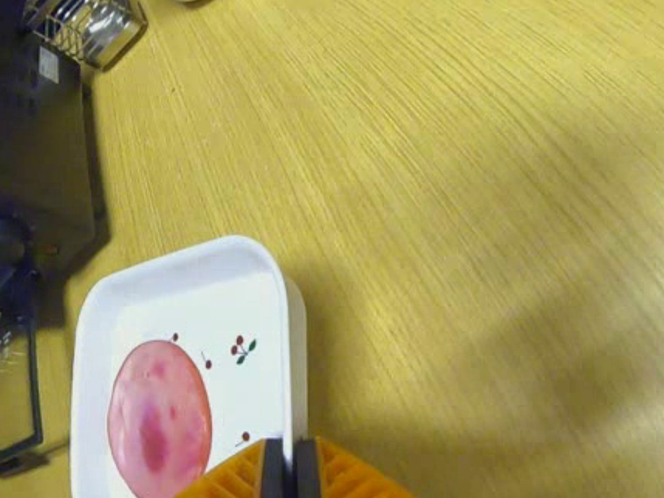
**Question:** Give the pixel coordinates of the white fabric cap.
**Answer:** No white fabric cap visible

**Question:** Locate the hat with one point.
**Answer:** No hat in view

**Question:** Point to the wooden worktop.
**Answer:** (x=534, y=129)

